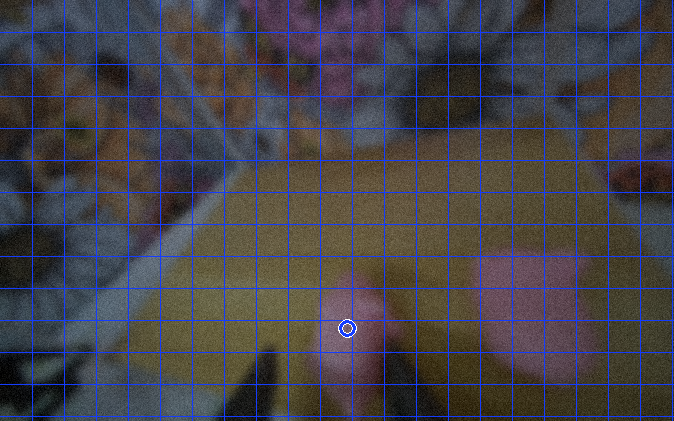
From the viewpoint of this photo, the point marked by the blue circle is 0.09 m away.
